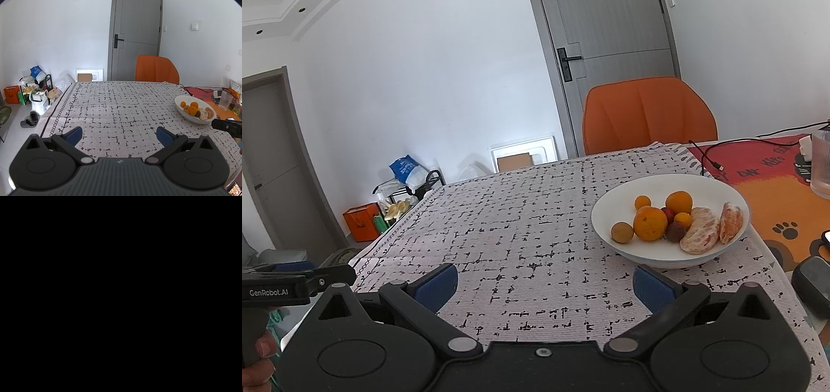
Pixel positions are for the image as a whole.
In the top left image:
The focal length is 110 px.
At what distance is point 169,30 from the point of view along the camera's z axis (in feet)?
4.48

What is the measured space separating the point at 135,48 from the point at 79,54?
92.8 cm

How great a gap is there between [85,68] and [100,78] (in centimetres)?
30.3

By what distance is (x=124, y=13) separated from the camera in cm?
138.7

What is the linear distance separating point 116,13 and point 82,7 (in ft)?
1.80

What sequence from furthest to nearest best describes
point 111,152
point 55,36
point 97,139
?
point 55,36, point 97,139, point 111,152

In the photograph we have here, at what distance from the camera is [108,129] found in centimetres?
31.5

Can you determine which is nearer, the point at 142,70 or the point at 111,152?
the point at 111,152

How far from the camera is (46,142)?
3.01 inches

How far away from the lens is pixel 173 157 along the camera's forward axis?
5.7 centimetres

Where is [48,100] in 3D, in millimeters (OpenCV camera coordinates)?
(-1143, -7, 1554)

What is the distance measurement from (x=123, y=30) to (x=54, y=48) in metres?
1.16

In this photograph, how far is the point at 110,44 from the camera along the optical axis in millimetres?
1615

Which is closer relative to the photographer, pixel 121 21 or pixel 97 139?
pixel 97 139

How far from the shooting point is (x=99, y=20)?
1400 mm

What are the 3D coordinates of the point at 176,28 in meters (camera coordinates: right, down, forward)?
(0.798, -1.034, 1.214)

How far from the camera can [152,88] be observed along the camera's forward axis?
1.957ft
